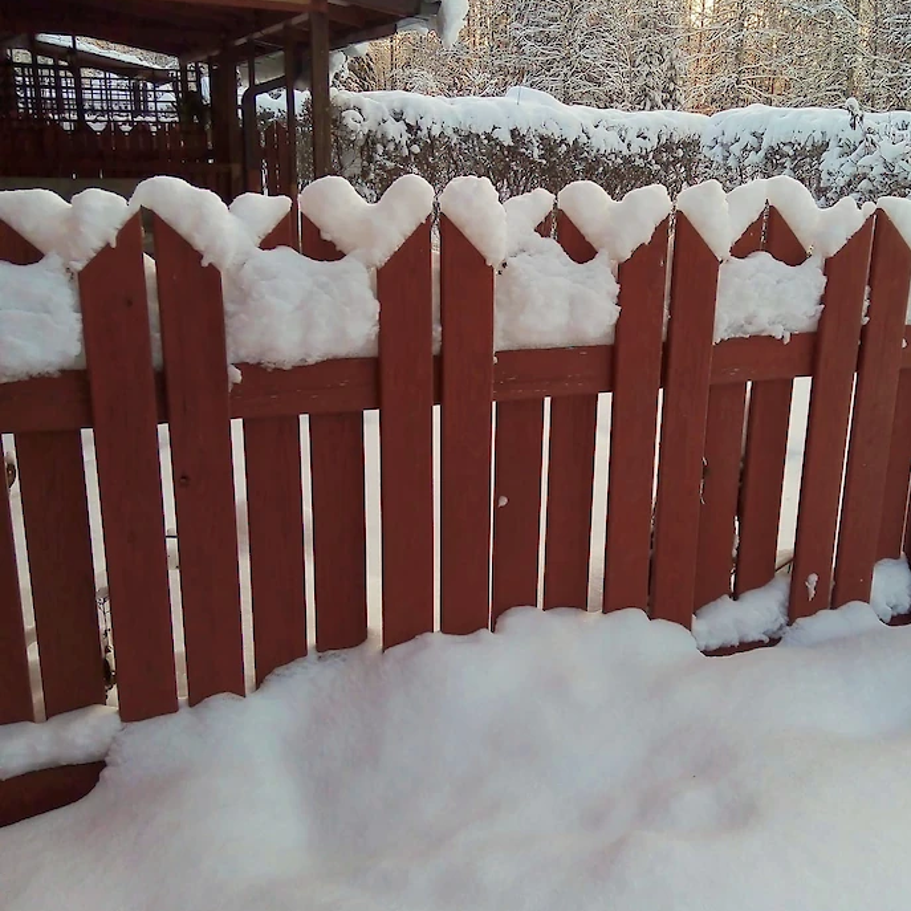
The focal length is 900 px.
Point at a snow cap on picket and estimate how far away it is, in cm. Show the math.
Pixel: (366, 216)
Edge pixels: (303, 212), (428, 216)
Span in the image = √((428 - 303)² + (216 - 212)²) = 125 px
True span ≈ 23.1 cm
Distance = focal length · true span / span in the image = 900 · 23.1 / 125 = 166.3 cm
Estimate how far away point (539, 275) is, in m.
1.730
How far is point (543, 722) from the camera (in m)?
1.678
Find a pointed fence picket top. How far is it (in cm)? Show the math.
Pixel: (130, 472)
Edge pixels: (130, 218), (146, 715)
Span in the image = √((146 - 130)² + (715 - 218)²) = 497 px
True span ≈ 88.7 cm
Distance = focal length · true span / span in the image = 900 · 88.7 / 497 = 160.6 cm
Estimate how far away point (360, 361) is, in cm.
166.8
